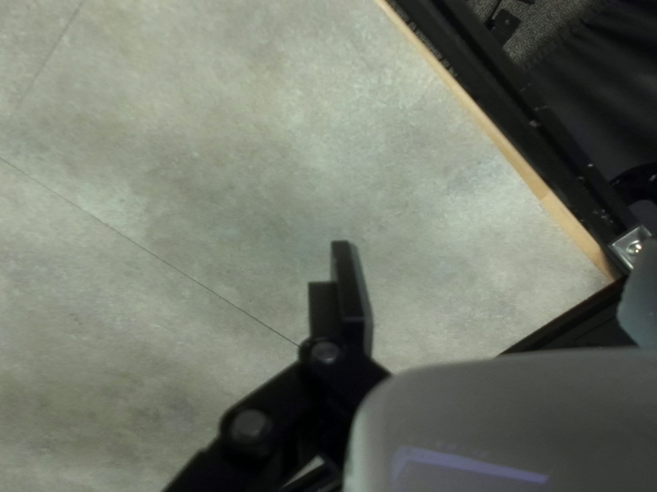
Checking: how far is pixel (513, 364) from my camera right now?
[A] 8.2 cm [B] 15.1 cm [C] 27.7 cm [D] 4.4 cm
[A] 8.2 cm
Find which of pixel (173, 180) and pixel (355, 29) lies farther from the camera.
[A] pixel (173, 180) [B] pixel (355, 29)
[A] pixel (173, 180)
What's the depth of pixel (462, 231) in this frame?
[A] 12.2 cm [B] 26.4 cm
[B] 26.4 cm
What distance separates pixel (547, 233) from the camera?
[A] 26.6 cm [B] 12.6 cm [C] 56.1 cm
[A] 26.6 cm
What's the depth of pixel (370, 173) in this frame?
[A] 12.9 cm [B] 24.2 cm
[B] 24.2 cm
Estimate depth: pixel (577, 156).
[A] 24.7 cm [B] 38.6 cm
[A] 24.7 cm
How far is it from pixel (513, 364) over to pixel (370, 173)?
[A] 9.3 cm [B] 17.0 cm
[B] 17.0 cm
